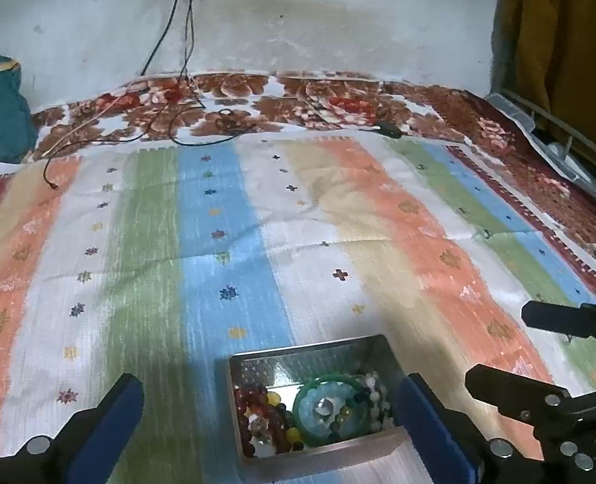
Can you tell how far the spot at pixel (434, 322) is from the camera? 38.7 cm
Can you tell how far the spot at pixel (333, 140) is from the camera? 79.2 cm
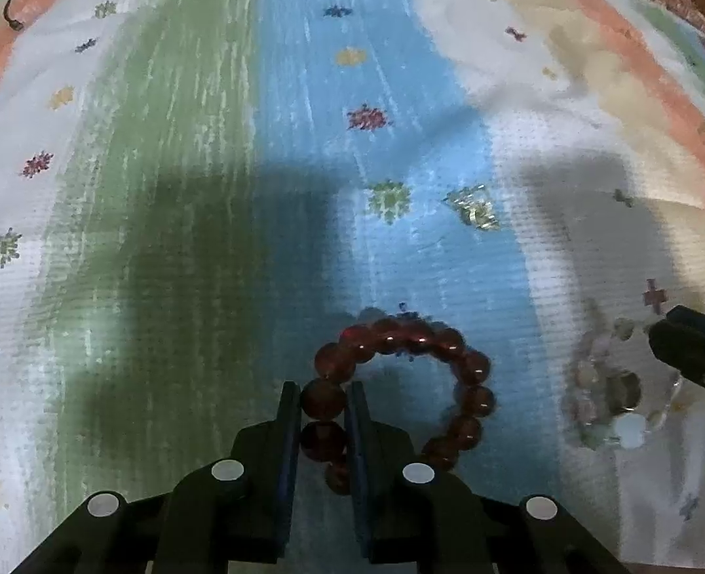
Can you tell how far the spot at pixel (65, 512) is from the camera? 10.6 cm
Can you tell how far the spot at pixel (495, 35) is from the camera? 24.9 cm
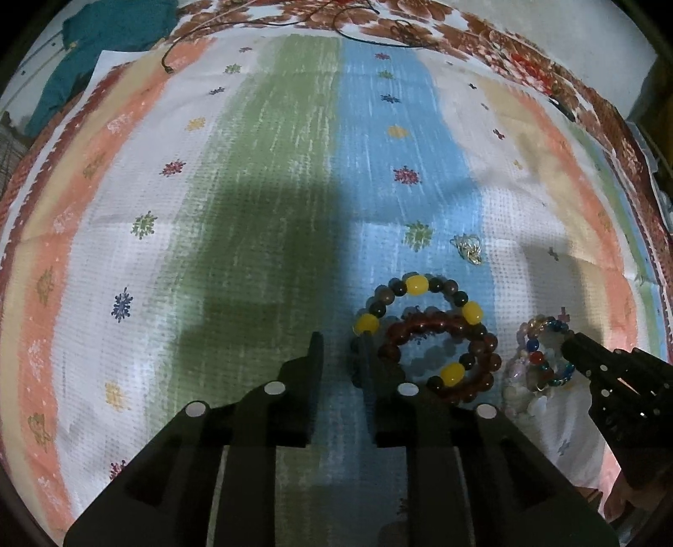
Can you tell how far the spot at pixel (152, 299) is from the camera? 12.6 cm
Can you tell how far the spot at pixel (188, 183) is from the camera? 16.0 cm
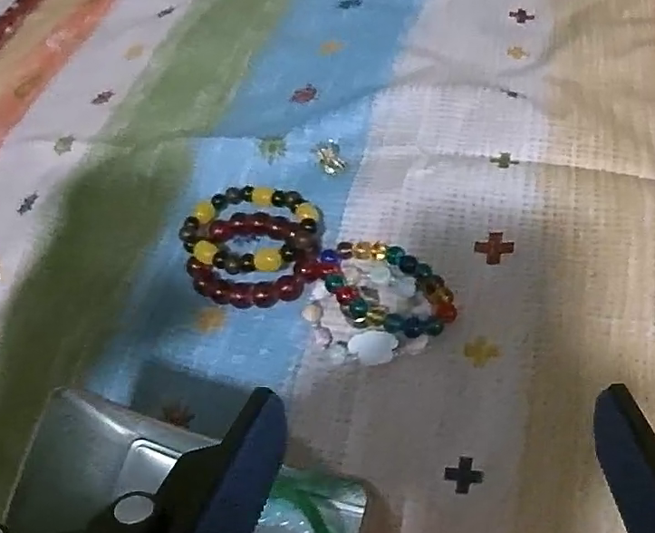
Can you tell how far the spot at pixel (570, 334) is from the camera? 24.0 cm
Can you tell how far the spot at pixel (245, 389) is from the camera? 27.0 cm
